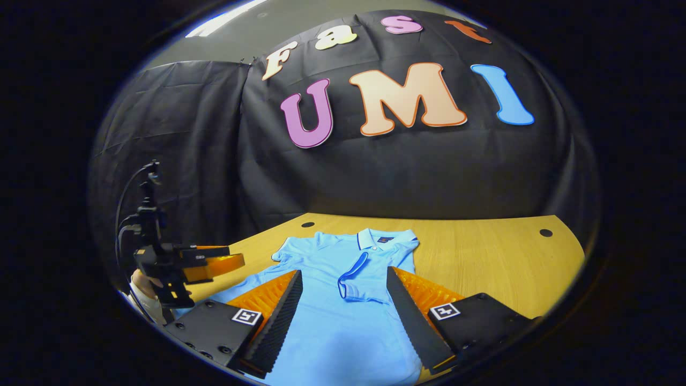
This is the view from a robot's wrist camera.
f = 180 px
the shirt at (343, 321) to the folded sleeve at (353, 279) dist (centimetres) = 11.2
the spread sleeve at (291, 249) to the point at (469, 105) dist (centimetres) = 75.1
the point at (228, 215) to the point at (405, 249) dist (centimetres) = 88.6
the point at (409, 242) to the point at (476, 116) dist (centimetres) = 48.8
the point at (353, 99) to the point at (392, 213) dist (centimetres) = 49.7
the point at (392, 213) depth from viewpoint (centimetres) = 60.1
